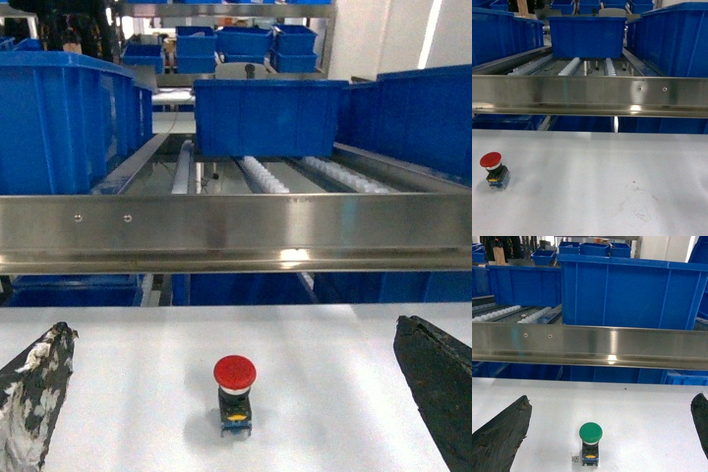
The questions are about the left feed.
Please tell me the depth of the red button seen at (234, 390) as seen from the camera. 35 cm.
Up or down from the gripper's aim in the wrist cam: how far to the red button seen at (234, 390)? Down by 22 cm.
